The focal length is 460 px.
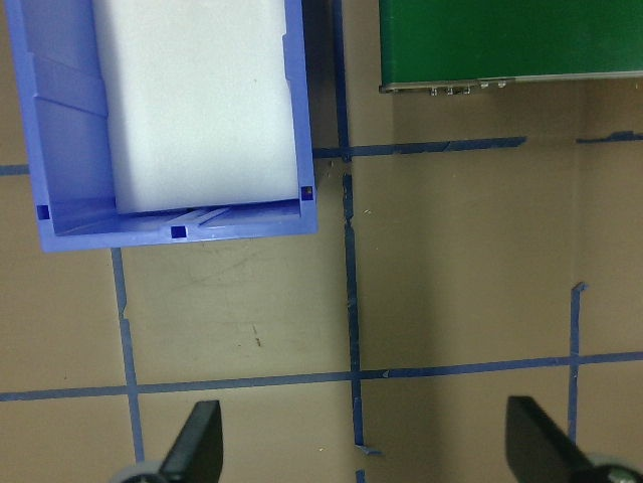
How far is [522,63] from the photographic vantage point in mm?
390

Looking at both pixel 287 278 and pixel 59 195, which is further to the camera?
pixel 287 278

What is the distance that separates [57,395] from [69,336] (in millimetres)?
70

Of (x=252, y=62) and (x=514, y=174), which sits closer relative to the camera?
(x=252, y=62)

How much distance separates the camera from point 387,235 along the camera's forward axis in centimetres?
47.8

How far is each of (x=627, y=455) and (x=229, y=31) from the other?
61.4 cm

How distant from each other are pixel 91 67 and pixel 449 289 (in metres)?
0.399

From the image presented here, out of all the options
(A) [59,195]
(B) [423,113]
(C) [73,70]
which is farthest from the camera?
(B) [423,113]

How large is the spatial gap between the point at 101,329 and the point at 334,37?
1.247ft

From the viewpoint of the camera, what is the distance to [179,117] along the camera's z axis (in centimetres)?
42.7

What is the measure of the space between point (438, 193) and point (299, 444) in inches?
12.22

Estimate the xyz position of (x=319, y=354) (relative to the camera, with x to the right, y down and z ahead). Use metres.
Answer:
(-0.006, 0.120, 0.498)

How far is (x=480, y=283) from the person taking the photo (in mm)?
488

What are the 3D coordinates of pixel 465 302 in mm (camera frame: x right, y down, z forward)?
(148, 64, 491)

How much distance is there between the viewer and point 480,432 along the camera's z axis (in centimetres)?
51.4

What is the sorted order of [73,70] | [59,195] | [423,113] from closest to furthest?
[59,195]
[73,70]
[423,113]

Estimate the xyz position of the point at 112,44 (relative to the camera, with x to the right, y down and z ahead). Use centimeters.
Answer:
(-19.1, -17.7, 41.6)

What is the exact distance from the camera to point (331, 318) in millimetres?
491

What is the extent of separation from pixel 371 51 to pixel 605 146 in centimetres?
25.4

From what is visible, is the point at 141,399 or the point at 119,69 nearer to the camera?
the point at 119,69

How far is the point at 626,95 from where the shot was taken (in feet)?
1.505

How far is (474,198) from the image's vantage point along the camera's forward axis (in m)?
0.474

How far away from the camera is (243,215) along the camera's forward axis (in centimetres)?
39.0
